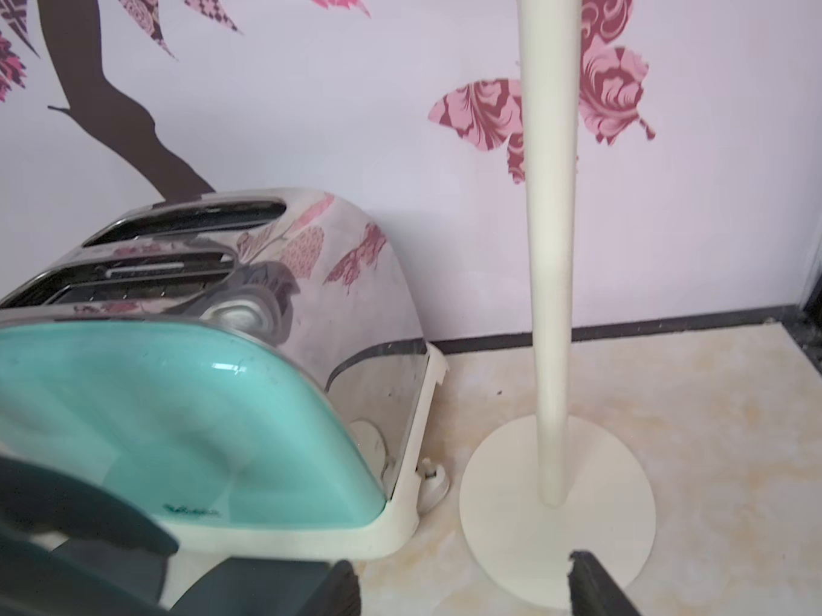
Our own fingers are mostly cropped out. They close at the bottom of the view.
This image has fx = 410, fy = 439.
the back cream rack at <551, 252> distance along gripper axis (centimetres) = 11
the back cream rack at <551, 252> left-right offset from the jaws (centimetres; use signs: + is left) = -3
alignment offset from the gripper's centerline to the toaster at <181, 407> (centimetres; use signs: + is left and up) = +14, -3
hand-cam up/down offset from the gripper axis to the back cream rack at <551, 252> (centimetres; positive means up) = +5
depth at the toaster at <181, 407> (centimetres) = 20
